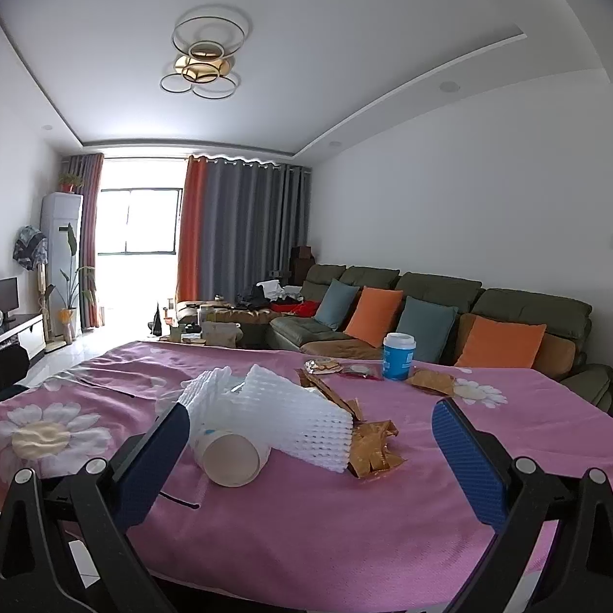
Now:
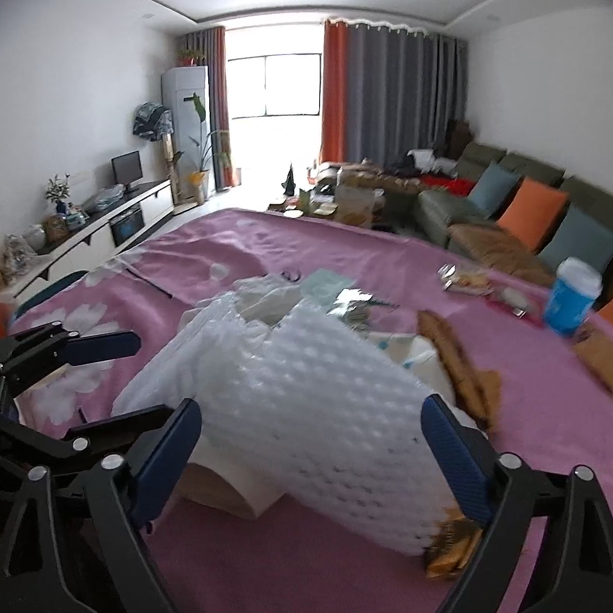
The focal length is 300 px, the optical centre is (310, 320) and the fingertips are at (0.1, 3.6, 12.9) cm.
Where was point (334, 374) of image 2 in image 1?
[277, 392]
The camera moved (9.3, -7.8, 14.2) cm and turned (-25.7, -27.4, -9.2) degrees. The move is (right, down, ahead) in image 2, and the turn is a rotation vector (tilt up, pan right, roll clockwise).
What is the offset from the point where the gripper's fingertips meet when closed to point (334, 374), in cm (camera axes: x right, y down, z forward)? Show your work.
Match in image 1: (277, 392)
Lens distortion: small
Corrected for the turn = (277, 392) rotated by (25.7, 27.4, 9.2) degrees = (427, 259)
Disparity in y = 259 − 374 = -115 px
Pixels from centre = 259 − 320 = -61 px
Depth = (focal length × move down − pixels from centre × move ahead) ÷ disparity = (300 × (-7.8) − (-61) × 14.2) ÷ (-115) = (-2340 − (-866.2)) ÷ (-115) = -1473.8 ÷ (-115) = 12.8 cm
Right of the camera = (x − centre x) × depth ÷ focal length = (334 − 310) × 12.8 ÷ 300 = 1.0 cm
Down from the camera = (y − centre y) × depth ÷ focal length = (374 − 320) × 12.8 ÷ 300 = 2.3 cm
Offset = (right, down, depth) − fingertips = (1.0, 2.3, 12.8) − (0.1, 3.6, 12.9) = (0.9, -1.3, -0.1) cm
If I closed now, would that point be between the fingertips? maybe
